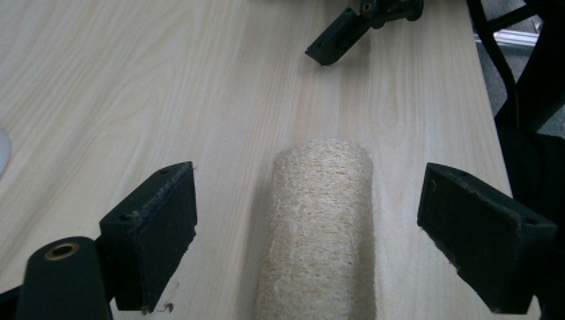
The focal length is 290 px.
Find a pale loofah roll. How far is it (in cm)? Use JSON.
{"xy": [316, 278], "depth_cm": 10.2}
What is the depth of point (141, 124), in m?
0.188
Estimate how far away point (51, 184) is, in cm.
16.7
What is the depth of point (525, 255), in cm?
6.3
